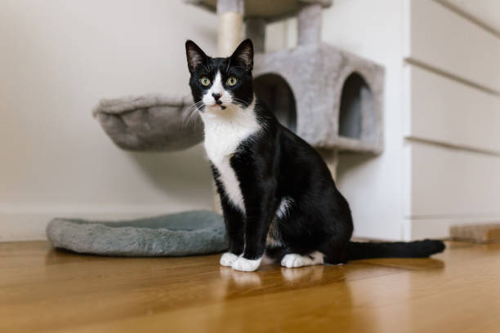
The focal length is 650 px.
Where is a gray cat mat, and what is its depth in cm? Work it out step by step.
Location: (143, 235)
Endpoints: (48, 237), (225, 233)
Span in the image = √((225 − 48)² + (237 − 233)²) = 177 px
Physical span ≈ 35.0 cm
Distance from the camera = focal length × physical span ÷ span in the image = 650 × 35.0 ÷ 177 = 128.5 cm
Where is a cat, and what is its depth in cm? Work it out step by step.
Location: (271, 176)
Endpoints: (185, 44), (335, 262)
Span in the image = √((335 − 185)² + (262 − 44)²) = 265 px
Physical span ≈ 48.1 cm
Distance from the camera = focal length × physical span ÷ span in the image = 650 × 48.1 ÷ 265 = 118.0 cm
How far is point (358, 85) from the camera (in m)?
1.83
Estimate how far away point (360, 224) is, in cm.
181.2
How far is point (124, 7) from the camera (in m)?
1.70
